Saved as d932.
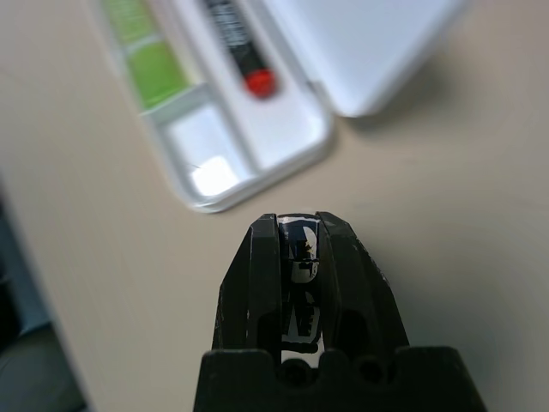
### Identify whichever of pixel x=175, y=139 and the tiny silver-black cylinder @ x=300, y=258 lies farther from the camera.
pixel x=175, y=139

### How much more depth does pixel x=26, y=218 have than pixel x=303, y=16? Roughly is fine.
1 in

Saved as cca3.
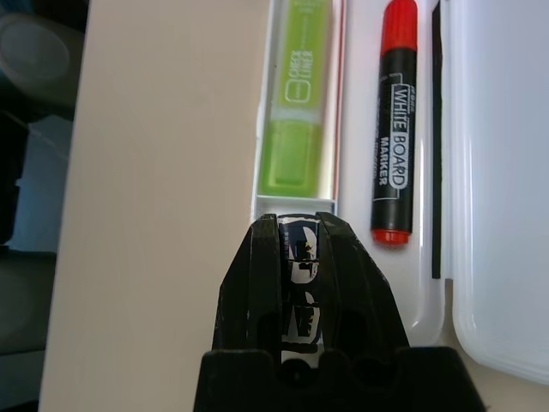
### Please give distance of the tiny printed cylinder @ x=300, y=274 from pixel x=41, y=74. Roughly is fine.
14 in

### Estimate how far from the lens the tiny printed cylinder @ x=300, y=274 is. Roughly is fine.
4 in

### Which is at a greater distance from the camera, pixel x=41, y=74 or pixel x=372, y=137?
pixel x=41, y=74

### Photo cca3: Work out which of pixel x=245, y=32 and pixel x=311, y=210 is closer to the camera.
pixel x=311, y=210

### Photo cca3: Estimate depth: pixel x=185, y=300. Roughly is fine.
6 in

